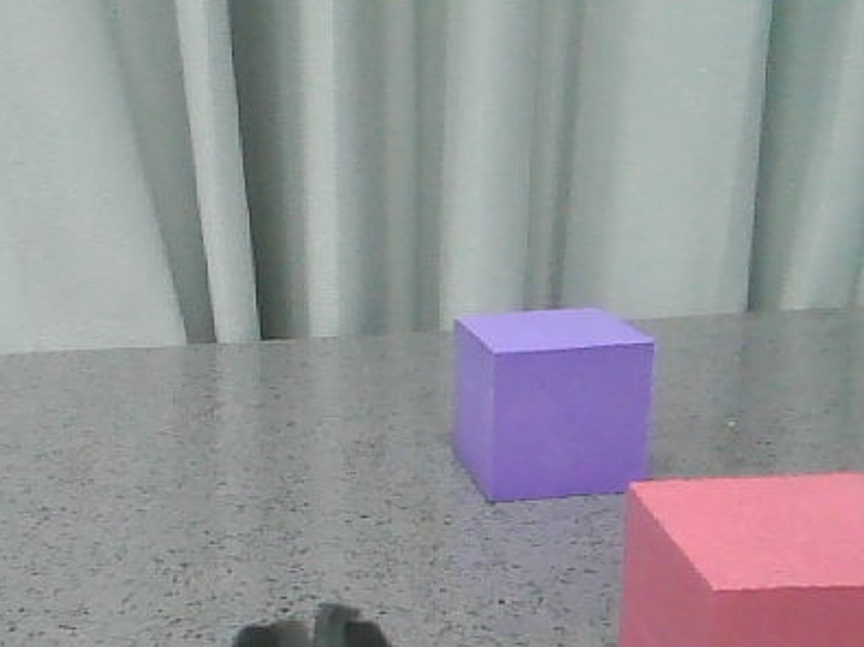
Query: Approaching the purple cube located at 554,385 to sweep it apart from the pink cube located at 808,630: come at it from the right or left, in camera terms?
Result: Right
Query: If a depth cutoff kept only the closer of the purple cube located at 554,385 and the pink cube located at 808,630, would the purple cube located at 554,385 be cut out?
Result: Yes
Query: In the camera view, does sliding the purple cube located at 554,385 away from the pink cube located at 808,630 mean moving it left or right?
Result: Left
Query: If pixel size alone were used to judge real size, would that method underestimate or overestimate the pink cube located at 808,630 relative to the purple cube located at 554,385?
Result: Overestimate
